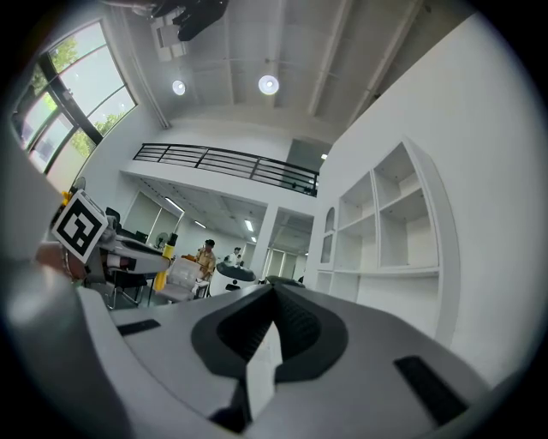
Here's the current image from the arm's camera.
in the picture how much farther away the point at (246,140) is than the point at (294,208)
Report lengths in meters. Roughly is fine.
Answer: About 1.0 m.
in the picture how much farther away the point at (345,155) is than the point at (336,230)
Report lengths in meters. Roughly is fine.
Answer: About 0.8 m.
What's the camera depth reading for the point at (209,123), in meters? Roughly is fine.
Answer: About 3.6 m.
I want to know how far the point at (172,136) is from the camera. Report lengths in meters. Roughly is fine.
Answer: About 3.5 m.
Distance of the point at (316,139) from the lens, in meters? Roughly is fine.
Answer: About 3.6 m.
